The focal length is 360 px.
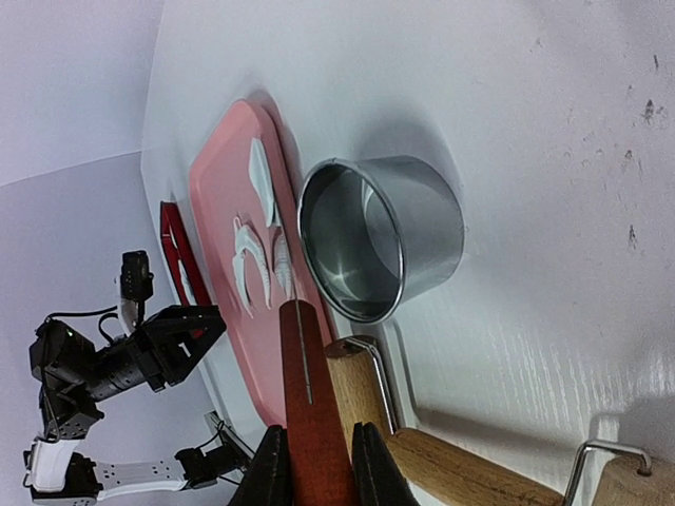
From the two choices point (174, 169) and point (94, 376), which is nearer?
point (94, 376)

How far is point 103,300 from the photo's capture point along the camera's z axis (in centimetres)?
79.2

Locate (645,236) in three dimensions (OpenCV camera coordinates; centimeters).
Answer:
(8.3, -0.5, 7.0)

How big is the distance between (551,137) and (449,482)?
0.433ft

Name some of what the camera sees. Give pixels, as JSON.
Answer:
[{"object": "metal ring cutter", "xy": [380, 237]}]

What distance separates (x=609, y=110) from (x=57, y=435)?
535mm

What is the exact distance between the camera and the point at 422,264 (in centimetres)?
11.1

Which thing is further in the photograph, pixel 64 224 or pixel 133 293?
pixel 64 224

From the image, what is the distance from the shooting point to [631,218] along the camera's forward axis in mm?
73

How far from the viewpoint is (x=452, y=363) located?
14.3 cm

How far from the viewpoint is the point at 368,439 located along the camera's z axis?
81mm

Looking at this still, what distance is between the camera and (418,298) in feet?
0.499

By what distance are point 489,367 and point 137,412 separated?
92.7 cm

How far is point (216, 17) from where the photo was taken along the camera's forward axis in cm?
24.8

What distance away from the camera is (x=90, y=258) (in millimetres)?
793

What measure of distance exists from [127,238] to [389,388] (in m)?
0.878

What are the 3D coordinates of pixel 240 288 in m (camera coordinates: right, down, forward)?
(-0.085, 0.033, 0.340)

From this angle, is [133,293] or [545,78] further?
[133,293]
